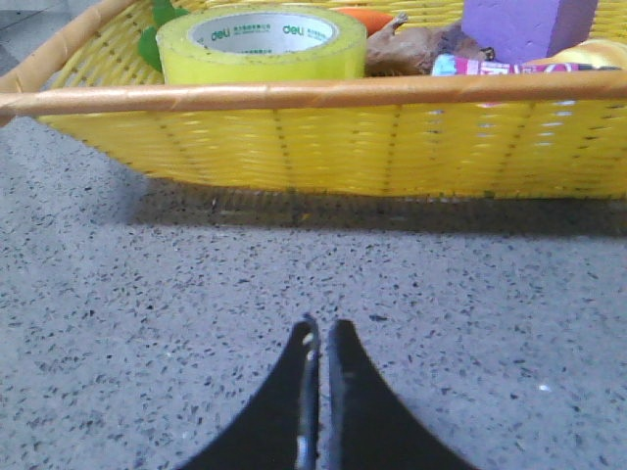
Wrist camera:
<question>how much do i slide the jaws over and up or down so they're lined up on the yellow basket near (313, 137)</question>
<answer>Left 0.0 inches, up 1.5 inches.</answer>
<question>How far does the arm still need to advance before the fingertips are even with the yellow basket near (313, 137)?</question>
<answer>3.4 inches.</answer>
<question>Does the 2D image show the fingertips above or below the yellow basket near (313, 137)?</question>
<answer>Below.</answer>
